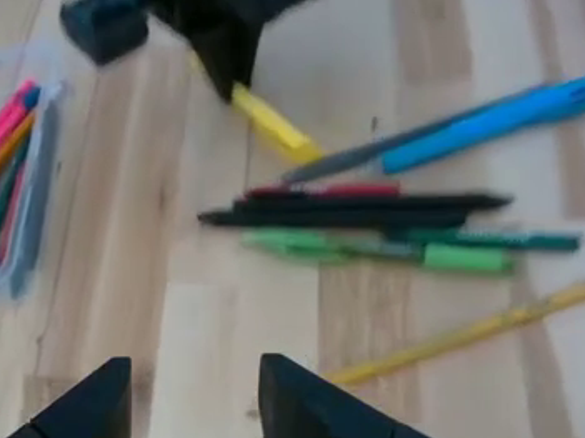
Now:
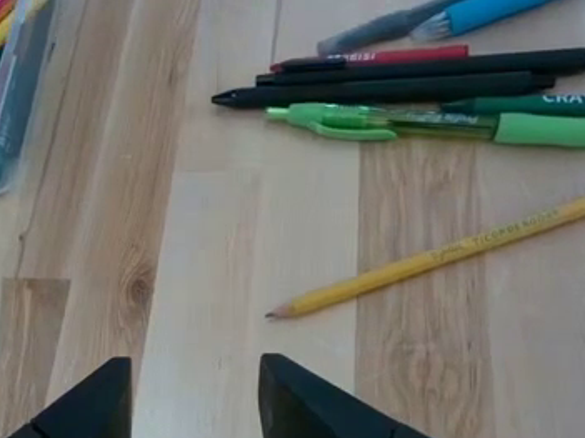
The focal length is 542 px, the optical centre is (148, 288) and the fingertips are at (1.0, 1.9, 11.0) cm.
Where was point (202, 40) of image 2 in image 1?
[186, 165]
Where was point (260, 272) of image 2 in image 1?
[240, 375]
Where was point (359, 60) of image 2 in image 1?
[315, 193]
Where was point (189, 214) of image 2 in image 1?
[180, 320]
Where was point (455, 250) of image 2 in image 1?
[394, 358]
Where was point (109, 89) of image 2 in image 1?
[109, 206]
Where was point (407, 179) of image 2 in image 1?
[356, 296]
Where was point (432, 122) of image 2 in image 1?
[374, 248]
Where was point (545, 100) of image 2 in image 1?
[460, 233]
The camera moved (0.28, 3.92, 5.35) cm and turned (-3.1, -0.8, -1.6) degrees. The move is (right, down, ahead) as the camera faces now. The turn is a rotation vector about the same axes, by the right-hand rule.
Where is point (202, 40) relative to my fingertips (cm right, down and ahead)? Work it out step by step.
In image 1: (186, 165)
Lens distortion: small
With the camera's turn undone = (186, 165) rotated by (3.1, 0.8, 1.6) degrees = (198, 135)
Disparity in y = 135 - 40 = 95 px
Pixels from centre = 135 - 288 = -153 px
Depth = (focal length * move down - pixels from centre * move ahead) / disparity = (542 * 3.92 - (-153) * 5.35) / 95 = (2124.64 - (-818.55)) / 95 = 2943.19 / 95 = 31.0 cm
Right of the camera = (x - centre x) * depth / focal length = (202 - 148) * 31.0 / 542 = 3.1 cm
Down from the camera = (y - centre y) * depth / focal length = (40 - 288) * 31.0 / 542 = -14.2 cm
Offset = (right, down, depth) - fingertips = (3.1, -14.2, 31.0) - (1.0, 1.9, 11.0) = (2.1, -16.1, 20.0) cm
Would the fingertips close on that exact spot? no
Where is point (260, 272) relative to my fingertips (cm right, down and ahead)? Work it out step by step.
In image 1: (240, 375)
Lens distortion: small
With the camera's turn undone = (240, 375) rotated by (3.1, 0.8, 1.6) degrees = (245, 348)
Disparity in y = 348 - 272 = 76 px
Pixels from centre = 348 - 288 = 60 px
Depth = (focal length * move down - pixels from centre * move ahead) / disparity = (542 * 3.92 - 60 * 5.35) / 76 = (2124.64 - 321) / 76 = 1803.64 / 76 = 23.7 cm
Right of the camera = (x - centre x) * depth / focal length = (260 - 148) * 23.7 / 542 = 4.9 cm
Down from the camera = (y - centre y) * depth / focal length = (272 - 288) * 23.7 / 542 = -0.7 cm
Offset = (right, down, depth) - fingertips = (4.9, -0.7, 23.7) - (1.0, 1.9, 11.0) = (3.9, -2.6, 12.7) cm
Would the fingertips close on that exact spot? no
